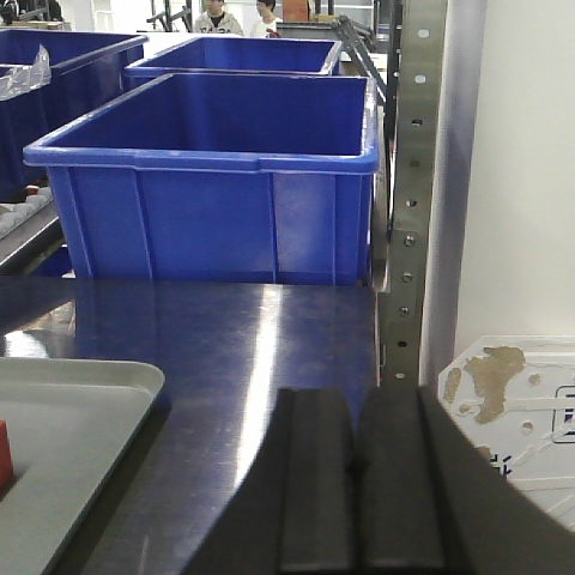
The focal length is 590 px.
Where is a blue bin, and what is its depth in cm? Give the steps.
Position in the image: (204, 176)
Edge pixels: (50, 172), (372, 181)
Size in pixels = √((372 - 50)² + (181 - 172)²) = 322 px
Real size ≈ 32.4 cm
Distance = focal length · real size / size in pixels = 590 · 32.4 / 322 = 59.4 cm
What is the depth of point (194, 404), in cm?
41.9
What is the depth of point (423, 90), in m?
0.699
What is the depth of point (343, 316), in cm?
55.0
